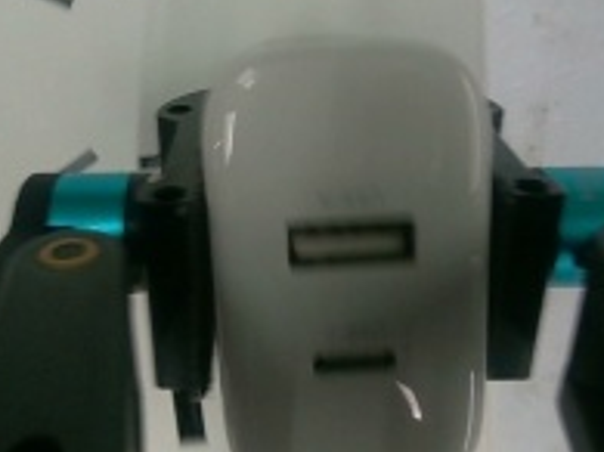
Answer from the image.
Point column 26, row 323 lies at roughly 0.06 meters from the camera.
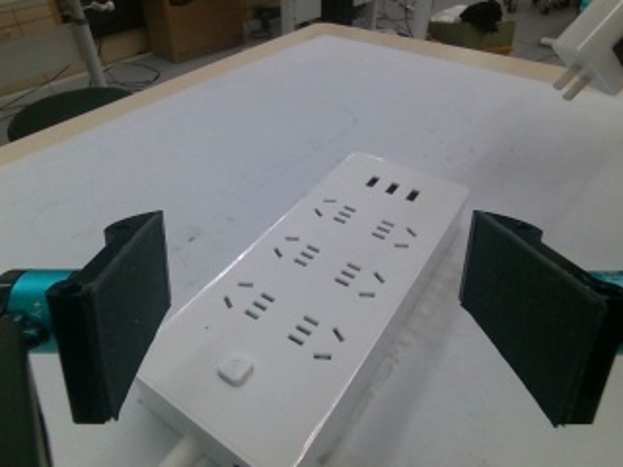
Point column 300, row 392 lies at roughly 0.17 meters from the camera.
